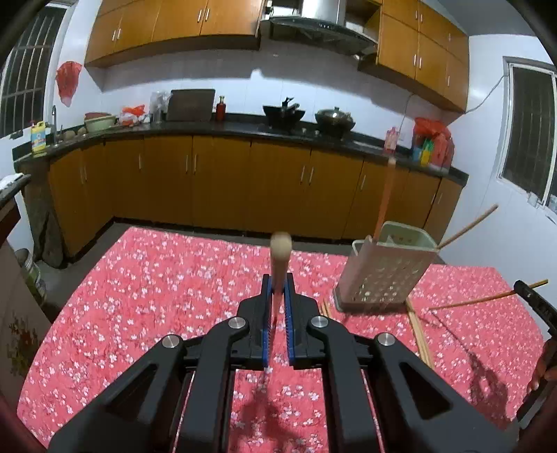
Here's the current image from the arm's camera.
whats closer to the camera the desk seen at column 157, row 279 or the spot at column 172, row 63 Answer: The desk seen at column 157, row 279.
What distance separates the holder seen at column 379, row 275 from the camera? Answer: 28.2 centimetres.
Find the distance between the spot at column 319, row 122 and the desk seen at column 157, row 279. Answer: 154.0 centimetres.
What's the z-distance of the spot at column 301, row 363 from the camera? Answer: 6.2 centimetres.
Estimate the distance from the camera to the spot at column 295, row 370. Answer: 22.5 centimetres.
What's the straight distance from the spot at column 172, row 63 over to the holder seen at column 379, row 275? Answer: 216.6 centimetres.
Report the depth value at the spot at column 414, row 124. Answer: 170.1 centimetres.
